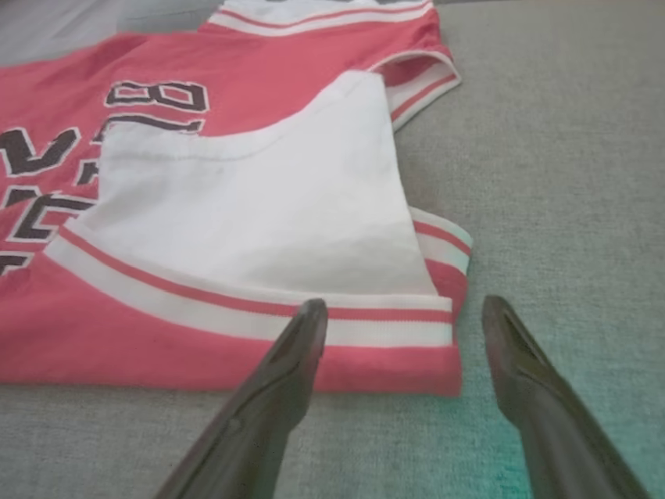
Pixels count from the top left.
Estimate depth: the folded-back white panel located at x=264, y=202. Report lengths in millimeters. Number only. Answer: 151
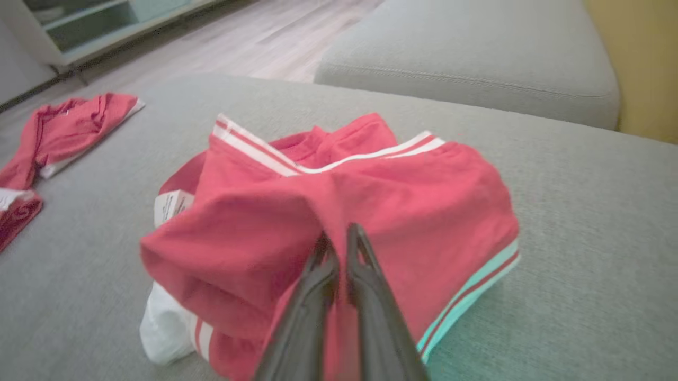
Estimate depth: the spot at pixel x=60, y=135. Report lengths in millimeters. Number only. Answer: 315
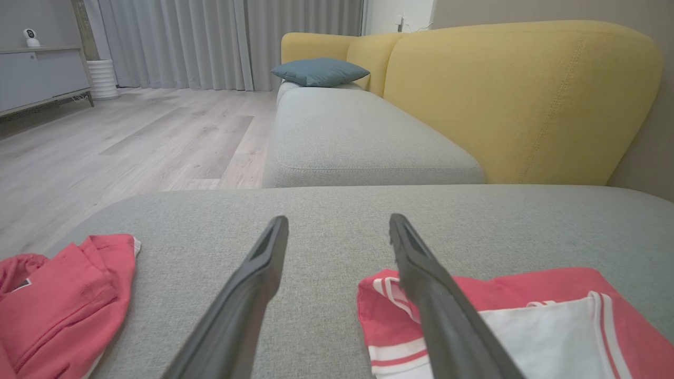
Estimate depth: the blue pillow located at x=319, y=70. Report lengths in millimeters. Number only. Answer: 1585
